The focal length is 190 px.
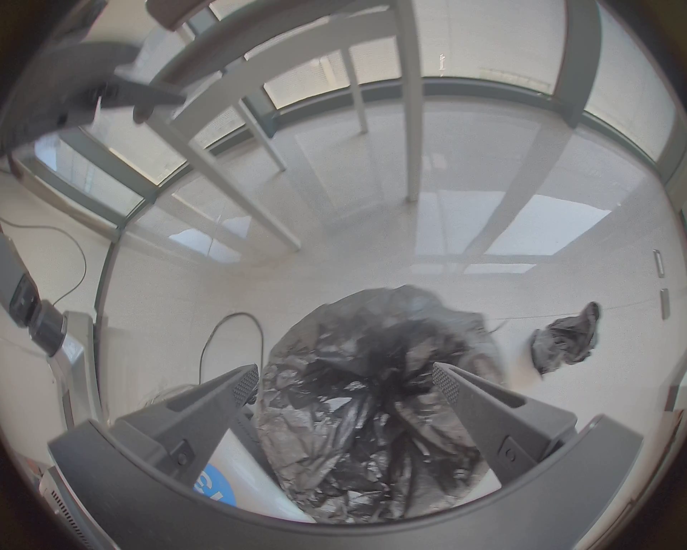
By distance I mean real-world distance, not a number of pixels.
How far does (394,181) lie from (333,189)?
176 mm

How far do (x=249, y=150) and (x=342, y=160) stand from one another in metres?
0.601

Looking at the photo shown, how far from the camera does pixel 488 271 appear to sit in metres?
0.335

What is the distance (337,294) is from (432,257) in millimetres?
227

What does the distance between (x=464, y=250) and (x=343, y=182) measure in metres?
0.377

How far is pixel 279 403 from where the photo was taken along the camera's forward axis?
0.152 meters

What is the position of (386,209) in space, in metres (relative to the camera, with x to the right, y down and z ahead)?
(0.111, -0.166, 0.448)

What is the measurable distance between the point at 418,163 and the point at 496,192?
25.2 cm

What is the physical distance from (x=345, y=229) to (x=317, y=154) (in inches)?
14.06

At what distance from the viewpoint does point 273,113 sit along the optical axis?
0.717m

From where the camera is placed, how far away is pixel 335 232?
473mm

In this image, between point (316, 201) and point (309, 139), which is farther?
point (309, 139)

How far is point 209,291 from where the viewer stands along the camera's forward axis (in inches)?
22.06

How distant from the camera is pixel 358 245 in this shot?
44.1cm

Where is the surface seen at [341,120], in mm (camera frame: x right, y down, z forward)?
(-6, -640, 630)

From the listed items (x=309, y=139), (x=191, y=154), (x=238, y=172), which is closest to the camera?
(x=191, y=154)

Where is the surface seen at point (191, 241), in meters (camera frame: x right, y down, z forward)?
(-0.695, -0.156, 0.697)

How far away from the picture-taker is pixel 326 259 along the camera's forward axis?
1.500 ft

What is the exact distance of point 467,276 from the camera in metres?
0.347

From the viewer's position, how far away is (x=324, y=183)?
53.8 cm

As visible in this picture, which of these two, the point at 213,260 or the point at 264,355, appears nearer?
the point at 264,355

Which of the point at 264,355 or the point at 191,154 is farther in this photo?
the point at 264,355

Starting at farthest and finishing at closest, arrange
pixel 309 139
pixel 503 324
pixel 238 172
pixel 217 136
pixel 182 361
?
pixel 217 136 > pixel 238 172 > pixel 309 139 > pixel 182 361 > pixel 503 324
